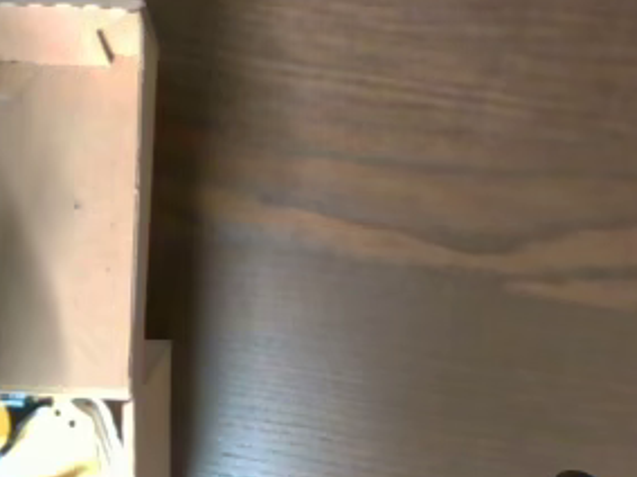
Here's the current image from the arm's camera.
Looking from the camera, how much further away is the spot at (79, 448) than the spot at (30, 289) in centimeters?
5.4 cm
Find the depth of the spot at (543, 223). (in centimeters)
36.5 cm
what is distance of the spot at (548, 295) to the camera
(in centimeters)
36.9 cm
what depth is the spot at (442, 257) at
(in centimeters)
36.4 cm
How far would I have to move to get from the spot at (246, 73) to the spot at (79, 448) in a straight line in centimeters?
19.2 cm
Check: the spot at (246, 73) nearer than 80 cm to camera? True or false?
True
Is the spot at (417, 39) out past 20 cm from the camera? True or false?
True
